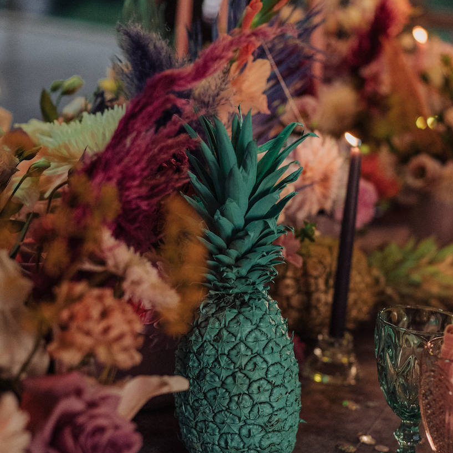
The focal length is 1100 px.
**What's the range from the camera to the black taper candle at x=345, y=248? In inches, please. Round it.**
46 in.

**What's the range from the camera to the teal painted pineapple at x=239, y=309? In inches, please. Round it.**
37 in.

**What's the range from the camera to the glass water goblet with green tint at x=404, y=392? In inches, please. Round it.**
38 in.

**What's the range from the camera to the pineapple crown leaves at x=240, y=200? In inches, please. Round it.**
36 in.

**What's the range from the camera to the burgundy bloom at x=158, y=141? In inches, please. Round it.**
31 in.

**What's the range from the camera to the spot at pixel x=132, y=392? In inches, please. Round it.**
31 in.

